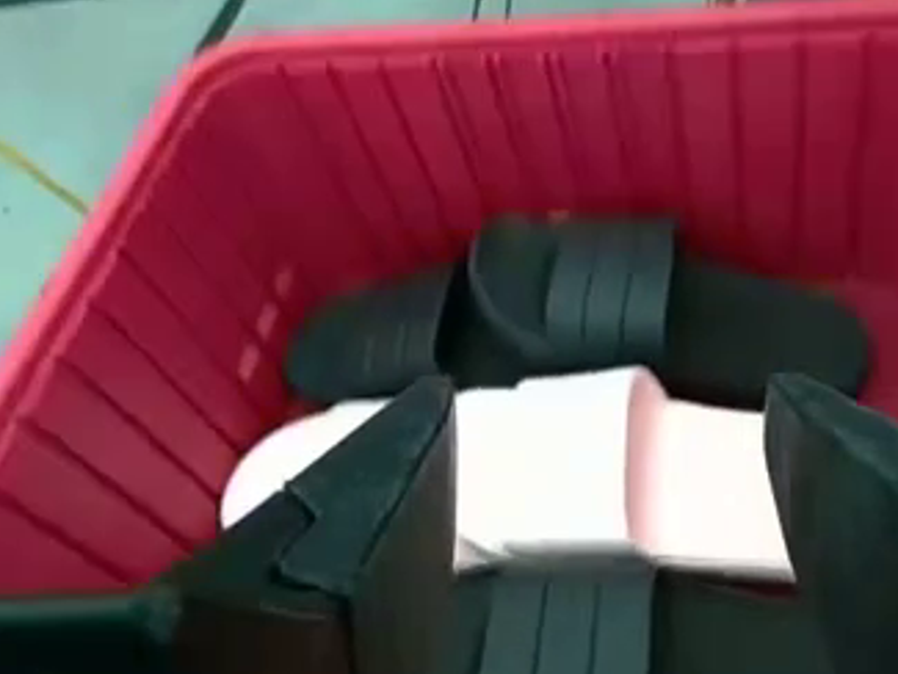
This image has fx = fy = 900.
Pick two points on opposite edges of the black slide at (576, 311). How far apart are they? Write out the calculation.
True span ≈ 32.8 cm
Edges: (325, 308), (852, 315)
Span in pixels = √((852 - 325)² + (315 - 308)²) = 527 px
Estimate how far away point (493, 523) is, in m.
0.449
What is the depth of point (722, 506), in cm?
43.0
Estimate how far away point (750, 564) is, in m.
0.413
